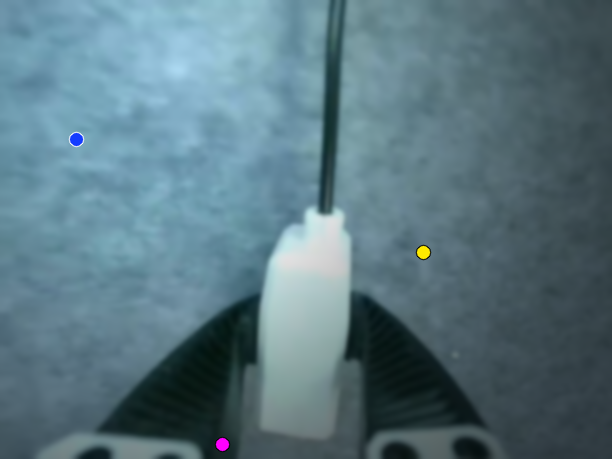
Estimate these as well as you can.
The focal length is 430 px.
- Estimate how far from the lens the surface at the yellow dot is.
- Approx. 12.8cm.
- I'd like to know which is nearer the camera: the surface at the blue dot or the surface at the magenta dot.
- The surface at the magenta dot.
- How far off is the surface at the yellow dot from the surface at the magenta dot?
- Approx. 7.6cm.
